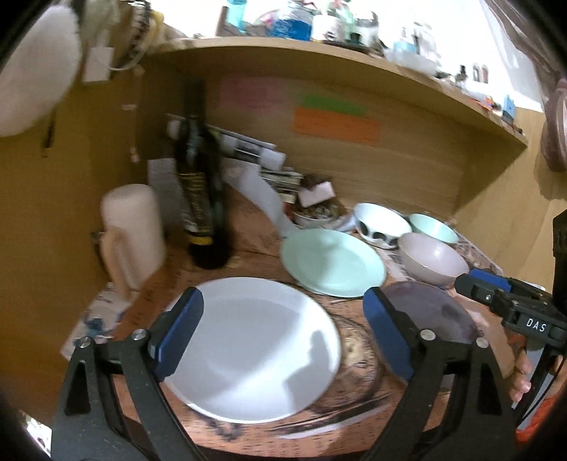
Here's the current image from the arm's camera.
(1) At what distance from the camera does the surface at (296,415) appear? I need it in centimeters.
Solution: 15.7 centimeters.
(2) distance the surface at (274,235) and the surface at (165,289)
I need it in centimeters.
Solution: 20.0 centimeters.
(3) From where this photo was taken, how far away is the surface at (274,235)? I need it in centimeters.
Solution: 37.4 centimeters.
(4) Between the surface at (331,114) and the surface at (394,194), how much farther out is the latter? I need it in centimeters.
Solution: 9.0 centimeters.
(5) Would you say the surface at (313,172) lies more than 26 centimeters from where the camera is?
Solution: Yes.
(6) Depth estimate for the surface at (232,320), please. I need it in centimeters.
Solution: 24.8 centimeters.
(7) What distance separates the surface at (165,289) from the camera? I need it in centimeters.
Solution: 28.6 centimeters.
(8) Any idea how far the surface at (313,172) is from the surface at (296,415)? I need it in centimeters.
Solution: 46.7 centimeters.
